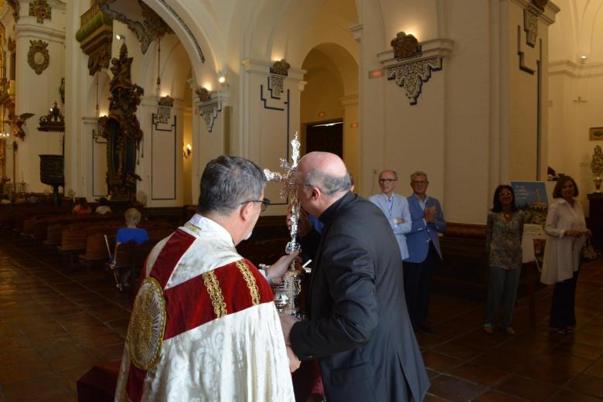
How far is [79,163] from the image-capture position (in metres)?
15.3

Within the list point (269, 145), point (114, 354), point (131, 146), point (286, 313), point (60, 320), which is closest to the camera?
point (286, 313)

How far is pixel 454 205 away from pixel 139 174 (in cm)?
895

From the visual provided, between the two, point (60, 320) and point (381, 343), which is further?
point (60, 320)

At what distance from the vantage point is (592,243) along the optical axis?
892cm

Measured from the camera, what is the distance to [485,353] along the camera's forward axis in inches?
146

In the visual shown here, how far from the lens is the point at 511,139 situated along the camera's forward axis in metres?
5.14

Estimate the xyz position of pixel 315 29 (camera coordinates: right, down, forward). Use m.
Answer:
(0.33, -4.14, 11.11)

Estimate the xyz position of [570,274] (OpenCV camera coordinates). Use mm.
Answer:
(2409, 653, 4113)

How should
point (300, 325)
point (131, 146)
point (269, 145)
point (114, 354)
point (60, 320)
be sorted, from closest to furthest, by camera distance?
point (300, 325)
point (114, 354)
point (60, 320)
point (269, 145)
point (131, 146)

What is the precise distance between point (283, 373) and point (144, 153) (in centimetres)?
1154

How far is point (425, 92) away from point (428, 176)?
103cm

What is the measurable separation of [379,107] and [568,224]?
2818 mm

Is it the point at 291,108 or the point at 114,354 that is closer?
the point at 114,354

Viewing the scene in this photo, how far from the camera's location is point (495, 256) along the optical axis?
4211mm

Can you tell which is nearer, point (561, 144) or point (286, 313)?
point (286, 313)

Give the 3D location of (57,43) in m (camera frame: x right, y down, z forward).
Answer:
(-10.57, -6.82, 19.94)

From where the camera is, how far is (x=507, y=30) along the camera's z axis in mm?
5125

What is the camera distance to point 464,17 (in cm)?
535

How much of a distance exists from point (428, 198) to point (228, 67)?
19.0 feet

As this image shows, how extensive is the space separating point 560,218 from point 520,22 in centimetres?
250

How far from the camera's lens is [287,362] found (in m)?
1.27

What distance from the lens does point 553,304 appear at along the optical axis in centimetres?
424
